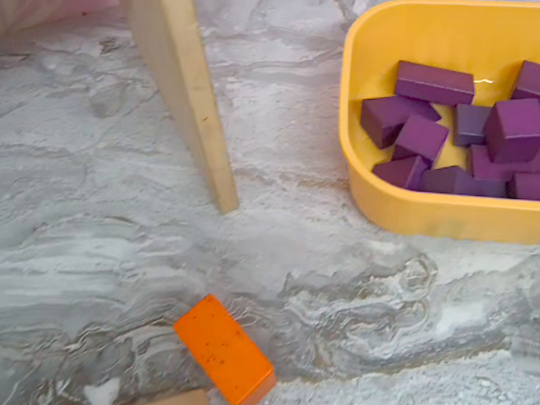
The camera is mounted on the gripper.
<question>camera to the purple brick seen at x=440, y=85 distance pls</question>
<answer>In this image, the depth of the purple brick seen at x=440, y=85 is roughly 381 millimetres.</answer>
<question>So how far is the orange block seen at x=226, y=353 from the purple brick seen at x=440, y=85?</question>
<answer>The actual distance between the orange block seen at x=226, y=353 and the purple brick seen at x=440, y=85 is close to 242 millimetres.</answer>
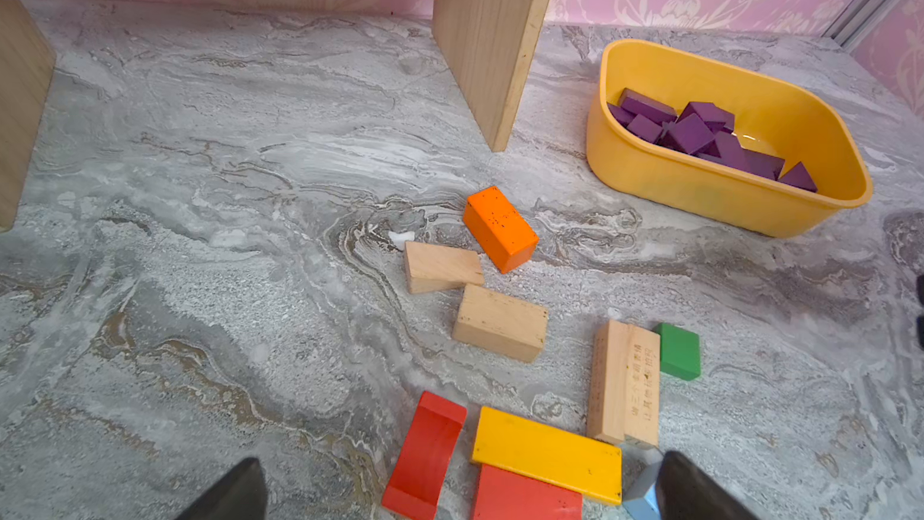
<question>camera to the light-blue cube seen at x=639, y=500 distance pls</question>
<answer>In this image, the depth of the light-blue cube seen at x=639, y=500 is roughly 228 millimetres.</answer>
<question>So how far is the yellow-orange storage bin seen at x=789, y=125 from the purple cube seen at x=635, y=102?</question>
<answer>The actual distance between the yellow-orange storage bin seen at x=789, y=125 and the purple cube seen at x=635, y=102 is close to 168 millimetres.</answer>
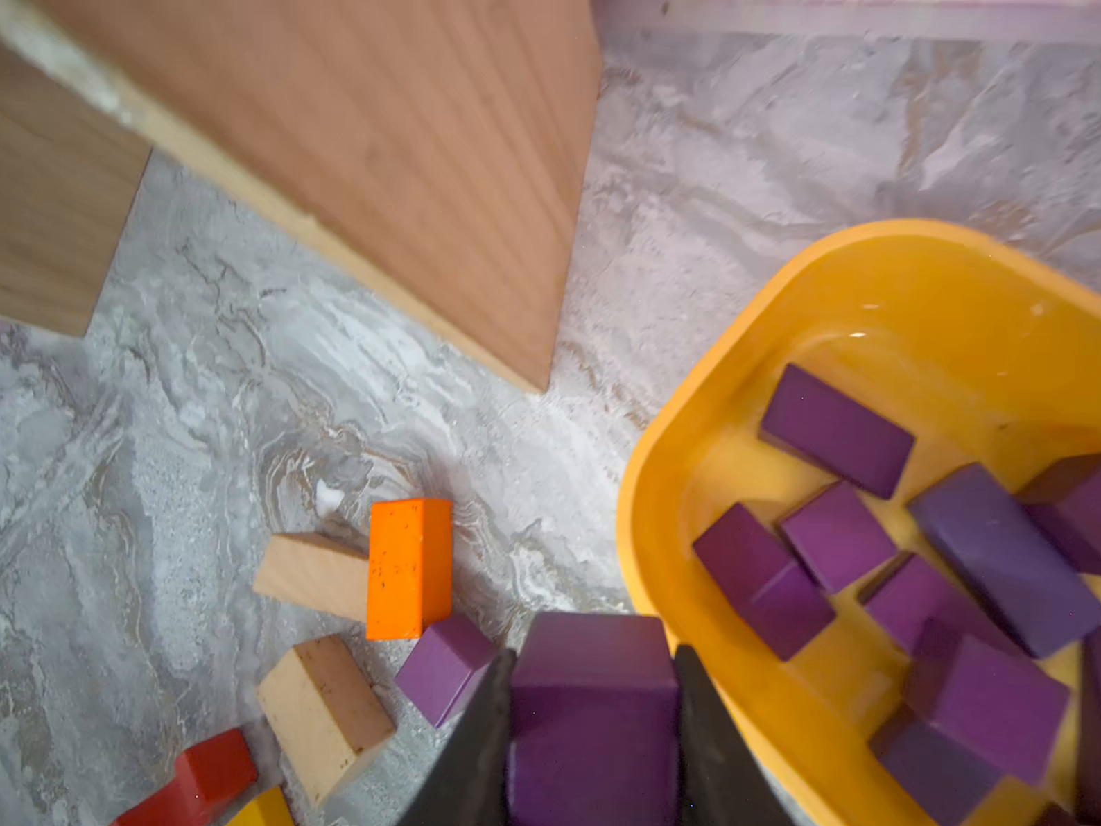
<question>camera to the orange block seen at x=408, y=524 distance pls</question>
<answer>In this image, the depth of the orange block seen at x=408, y=524 is roughly 225 millimetres.</answer>
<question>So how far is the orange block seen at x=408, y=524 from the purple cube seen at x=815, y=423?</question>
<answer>The actual distance between the orange block seen at x=408, y=524 and the purple cube seen at x=815, y=423 is close to 188 millimetres.</answer>
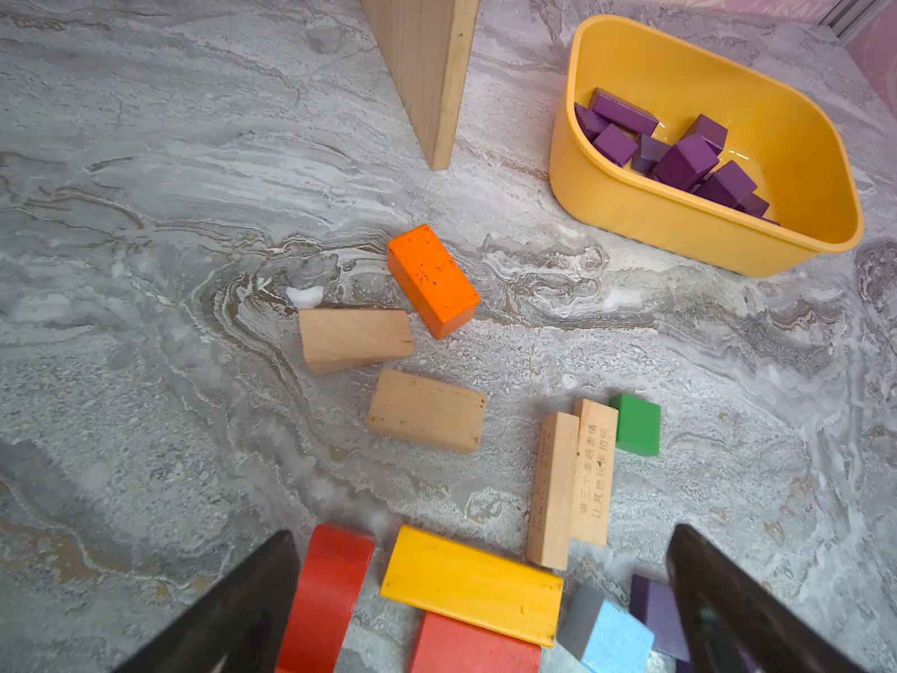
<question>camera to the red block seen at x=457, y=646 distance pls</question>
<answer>In this image, the depth of the red block seen at x=457, y=646 is roughly 178 millimetres.</answer>
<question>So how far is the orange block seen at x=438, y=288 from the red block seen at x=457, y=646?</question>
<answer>The actual distance between the orange block seen at x=438, y=288 and the red block seen at x=457, y=646 is close to 171 millimetres.</answer>
